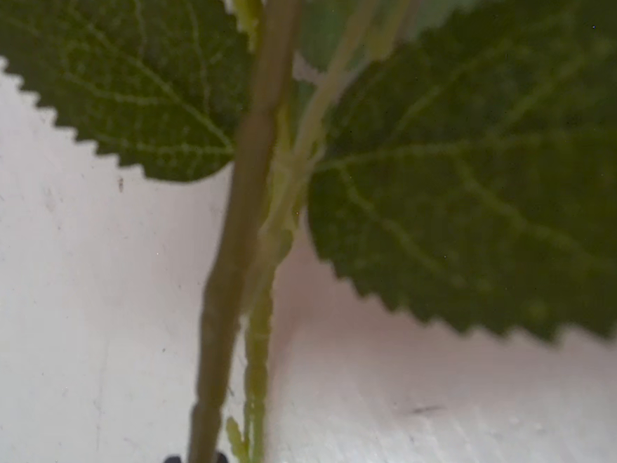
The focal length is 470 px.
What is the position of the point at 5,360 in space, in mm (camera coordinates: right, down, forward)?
(-100, 40, 139)

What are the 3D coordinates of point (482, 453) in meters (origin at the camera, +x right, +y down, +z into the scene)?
(0.036, 0.045, 0.117)

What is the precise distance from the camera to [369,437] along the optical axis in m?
0.12

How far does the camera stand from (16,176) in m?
0.13

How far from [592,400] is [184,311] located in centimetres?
9.1

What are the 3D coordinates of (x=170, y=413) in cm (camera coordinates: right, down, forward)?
(-4.0, 4.8, 13.0)

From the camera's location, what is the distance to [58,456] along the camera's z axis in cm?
14.0

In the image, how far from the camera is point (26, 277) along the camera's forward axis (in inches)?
5.25

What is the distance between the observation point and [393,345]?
0.12m

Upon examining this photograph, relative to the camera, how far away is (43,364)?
0.446ft

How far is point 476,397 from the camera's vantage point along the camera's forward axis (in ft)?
0.38

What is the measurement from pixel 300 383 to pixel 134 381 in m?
0.05

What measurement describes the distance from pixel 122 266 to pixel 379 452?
7.9cm

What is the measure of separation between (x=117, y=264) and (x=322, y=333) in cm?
5.9

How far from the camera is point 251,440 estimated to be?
12.4 cm

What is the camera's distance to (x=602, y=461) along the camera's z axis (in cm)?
11.3
